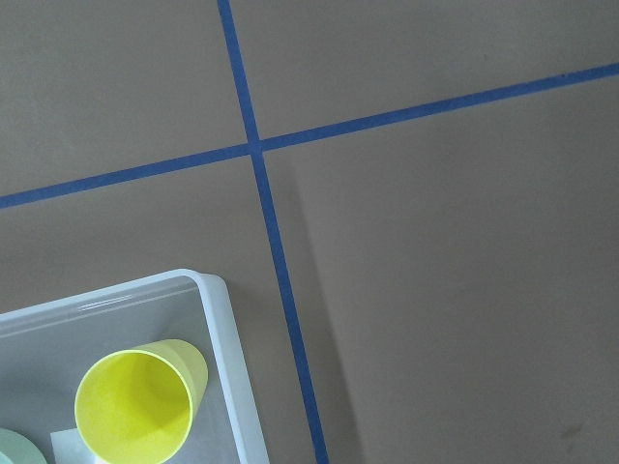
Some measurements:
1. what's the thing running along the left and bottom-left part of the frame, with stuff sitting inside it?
a white tray or bin
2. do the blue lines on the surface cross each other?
yes, they cross
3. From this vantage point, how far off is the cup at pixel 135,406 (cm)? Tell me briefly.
Approximately 33.4 centimetres.
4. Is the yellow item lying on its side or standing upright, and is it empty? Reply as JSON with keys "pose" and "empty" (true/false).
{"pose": "on its side", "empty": true}
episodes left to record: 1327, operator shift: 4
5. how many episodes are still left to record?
There are 1327 episodes left to record.
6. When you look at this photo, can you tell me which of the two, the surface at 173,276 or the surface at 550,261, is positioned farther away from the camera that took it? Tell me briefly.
The surface at 550,261, I'd say.
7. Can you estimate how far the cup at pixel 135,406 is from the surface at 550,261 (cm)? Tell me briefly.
Roughly 34.7 centimetres in a straight line.
